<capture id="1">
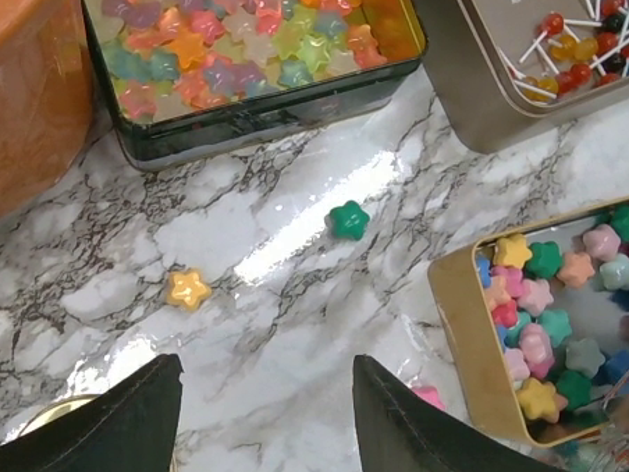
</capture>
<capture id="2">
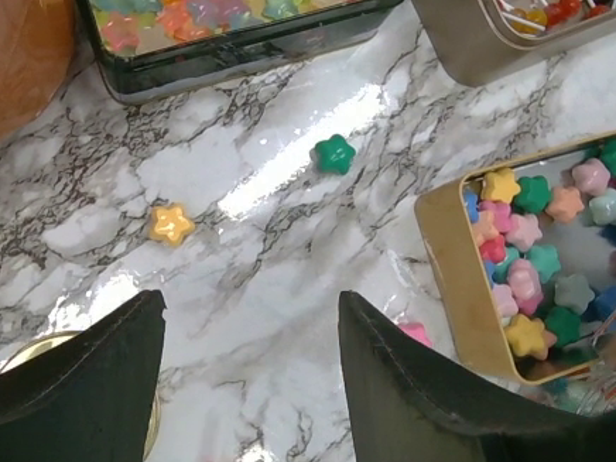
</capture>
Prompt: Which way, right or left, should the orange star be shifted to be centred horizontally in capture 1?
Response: right

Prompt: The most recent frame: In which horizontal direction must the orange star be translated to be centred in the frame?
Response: right

